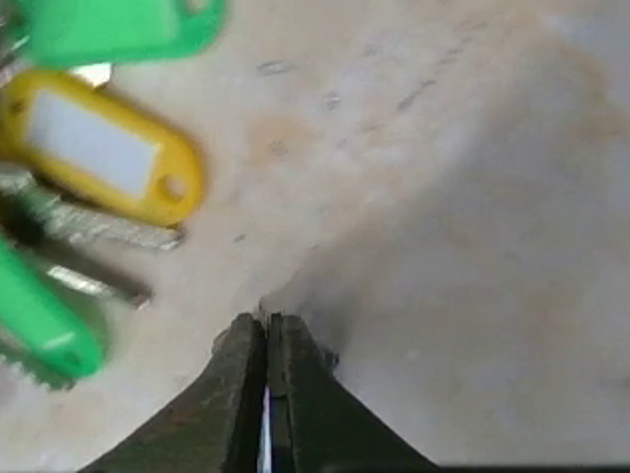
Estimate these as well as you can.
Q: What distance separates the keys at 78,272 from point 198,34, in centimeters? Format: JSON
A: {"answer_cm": 6}
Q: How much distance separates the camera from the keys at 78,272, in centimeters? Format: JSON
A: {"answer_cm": 18}
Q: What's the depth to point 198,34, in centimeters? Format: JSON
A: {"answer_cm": 15}
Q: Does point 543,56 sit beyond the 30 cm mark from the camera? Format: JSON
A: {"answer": false}
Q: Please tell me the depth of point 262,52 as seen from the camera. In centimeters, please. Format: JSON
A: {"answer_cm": 15}
